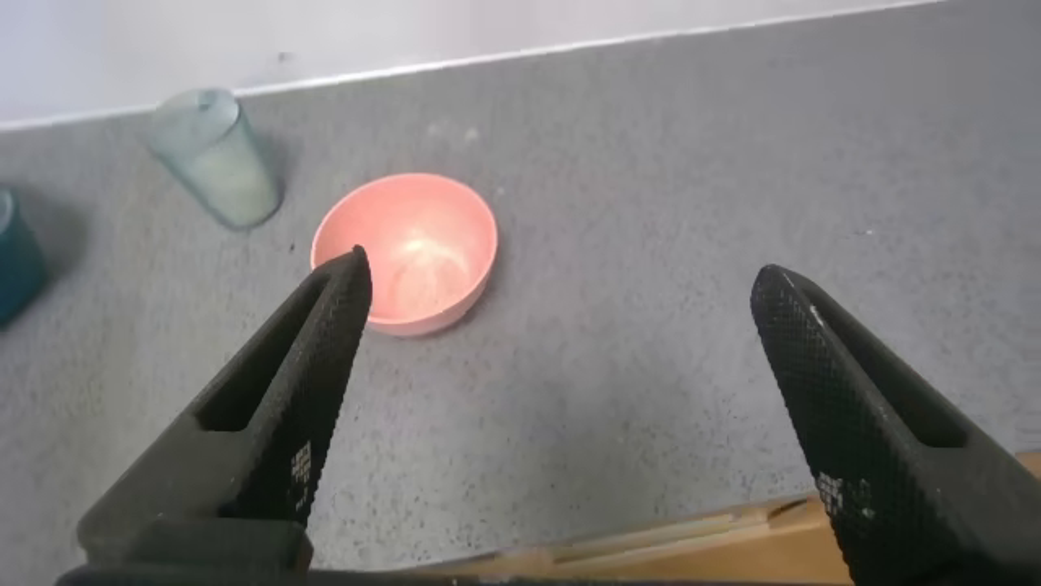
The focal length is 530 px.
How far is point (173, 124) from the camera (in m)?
0.468
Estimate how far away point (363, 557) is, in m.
0.366
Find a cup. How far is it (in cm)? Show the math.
Pixel: (200, 132)
Opposite edges: (185, 188), (250, 129)
Size in pixels = sqrt((250 - 185)^2 + (188 - 129)^2) = 88 px
Real size ≈ 7.9 cm
Depth = focal length * real size / size in pixels = 530 * 7.9 / 88 = 47.6 cm
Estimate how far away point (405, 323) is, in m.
0.383
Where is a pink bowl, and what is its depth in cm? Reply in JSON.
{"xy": [413, 217], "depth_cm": 47.8}
